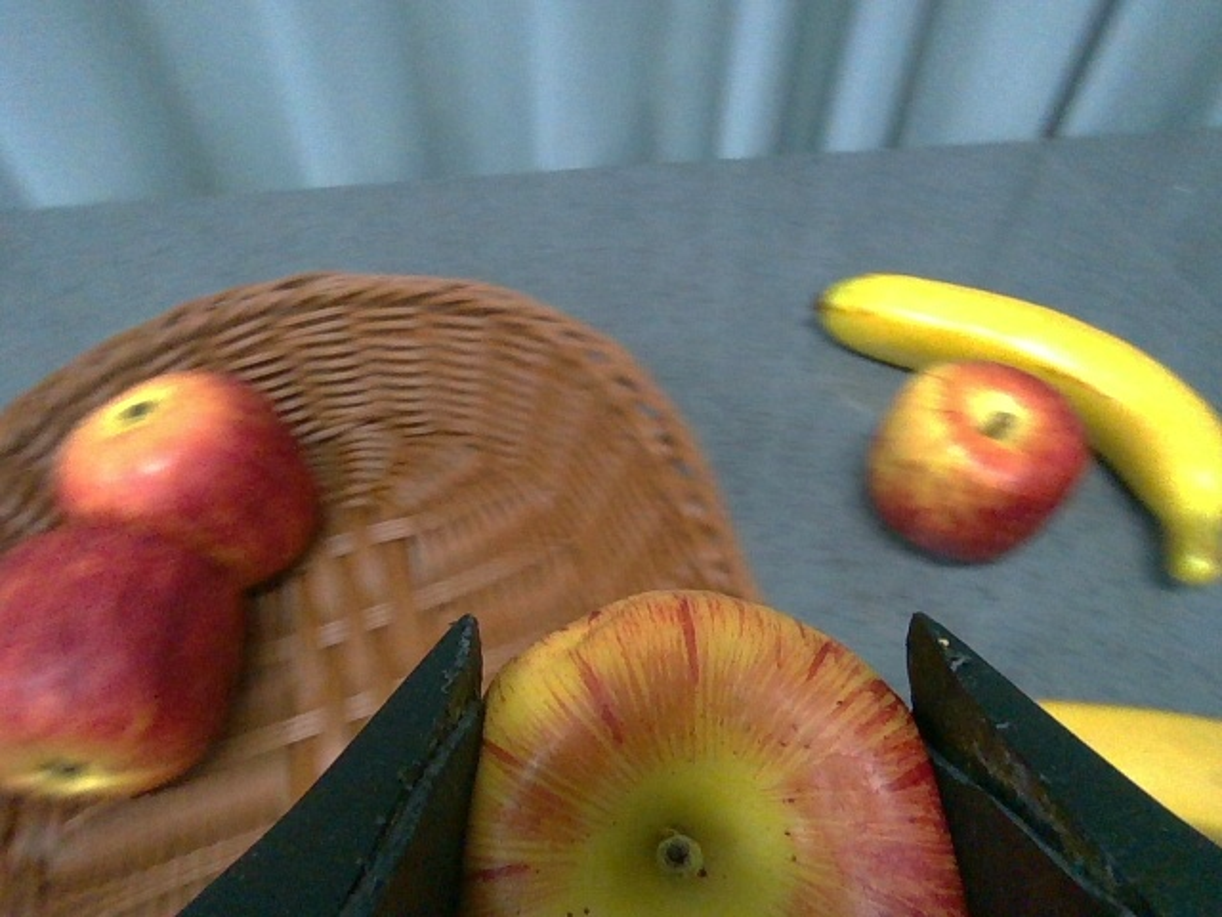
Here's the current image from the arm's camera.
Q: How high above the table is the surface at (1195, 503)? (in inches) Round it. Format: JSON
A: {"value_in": 1}
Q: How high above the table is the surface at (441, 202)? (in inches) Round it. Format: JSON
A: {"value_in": 0}
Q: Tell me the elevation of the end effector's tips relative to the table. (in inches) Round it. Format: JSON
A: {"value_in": 6}
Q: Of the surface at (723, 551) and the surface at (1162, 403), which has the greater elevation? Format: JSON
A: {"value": "surface at (723, 551)"}
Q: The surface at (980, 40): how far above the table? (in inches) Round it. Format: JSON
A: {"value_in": 2}
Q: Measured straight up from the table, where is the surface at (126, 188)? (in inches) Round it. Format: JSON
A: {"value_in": 0}
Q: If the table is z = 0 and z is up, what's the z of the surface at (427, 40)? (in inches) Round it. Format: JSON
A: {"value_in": 3}
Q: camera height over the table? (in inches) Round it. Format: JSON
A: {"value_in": 10}
